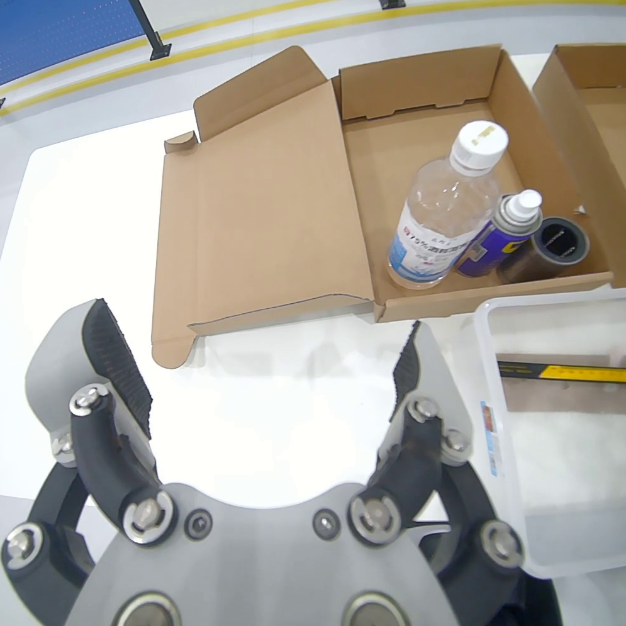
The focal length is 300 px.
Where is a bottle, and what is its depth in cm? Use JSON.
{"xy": [455, 192], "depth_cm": 21.2}
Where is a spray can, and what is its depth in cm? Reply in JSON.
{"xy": [516, 218], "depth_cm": 24.6}
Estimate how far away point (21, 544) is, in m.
0.062
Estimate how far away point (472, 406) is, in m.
0.301
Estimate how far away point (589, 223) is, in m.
0.271
